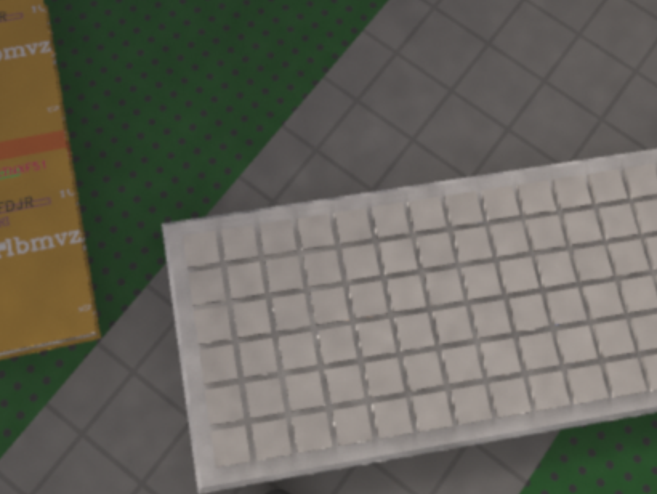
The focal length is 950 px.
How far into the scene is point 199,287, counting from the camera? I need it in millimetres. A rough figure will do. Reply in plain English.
Around 458 millimeters.
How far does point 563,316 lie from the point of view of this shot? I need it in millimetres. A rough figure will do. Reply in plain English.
It's about 468 millimeters away.
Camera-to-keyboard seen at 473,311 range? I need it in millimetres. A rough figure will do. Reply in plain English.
I'd estimate 465 millimeters.
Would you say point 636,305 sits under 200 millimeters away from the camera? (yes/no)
No.
